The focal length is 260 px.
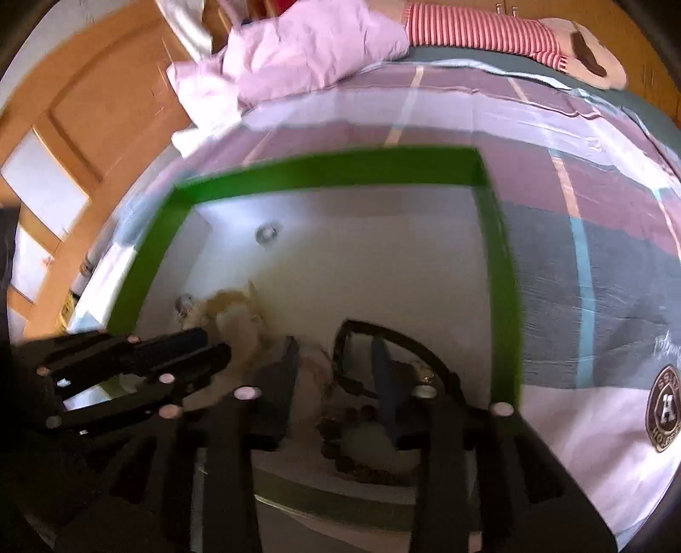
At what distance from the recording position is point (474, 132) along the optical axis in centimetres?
25.4

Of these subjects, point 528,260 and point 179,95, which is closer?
point 528,260

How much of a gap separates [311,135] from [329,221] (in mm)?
185

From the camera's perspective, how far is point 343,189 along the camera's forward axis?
19.2 cm

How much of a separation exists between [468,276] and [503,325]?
0.077 metres

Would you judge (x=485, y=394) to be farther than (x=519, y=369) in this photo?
Yes

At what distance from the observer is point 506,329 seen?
94 millimetres

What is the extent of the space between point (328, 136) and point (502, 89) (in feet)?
1.129

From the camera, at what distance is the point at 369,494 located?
0.117 meters

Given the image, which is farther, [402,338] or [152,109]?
[152,109]

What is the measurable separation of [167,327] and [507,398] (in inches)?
10.90

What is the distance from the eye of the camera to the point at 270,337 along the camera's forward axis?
7.42 inches

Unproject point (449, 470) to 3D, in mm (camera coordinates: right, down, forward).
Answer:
(27, 47, 46)

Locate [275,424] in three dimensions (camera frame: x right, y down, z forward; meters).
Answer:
(-0.018, 0.044, 0.069)

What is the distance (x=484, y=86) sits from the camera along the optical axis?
0.320m

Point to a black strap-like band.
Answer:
(402, 339)

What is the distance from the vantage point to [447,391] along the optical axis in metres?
0.123

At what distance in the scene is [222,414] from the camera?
0.067 meters
